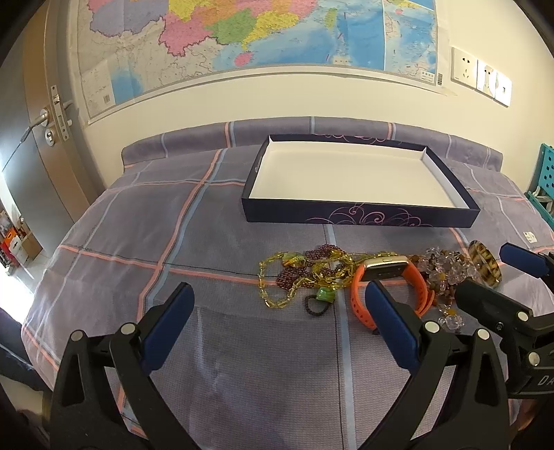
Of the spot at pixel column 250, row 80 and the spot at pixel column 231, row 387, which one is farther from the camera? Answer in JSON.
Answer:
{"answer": "spot at pixel column 250, row 80"}
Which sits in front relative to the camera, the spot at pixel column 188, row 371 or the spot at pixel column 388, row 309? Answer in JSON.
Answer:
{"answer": "spot at pixel column 388, row 309"}
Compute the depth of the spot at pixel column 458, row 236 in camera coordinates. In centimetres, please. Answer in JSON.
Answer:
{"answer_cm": 19.0}
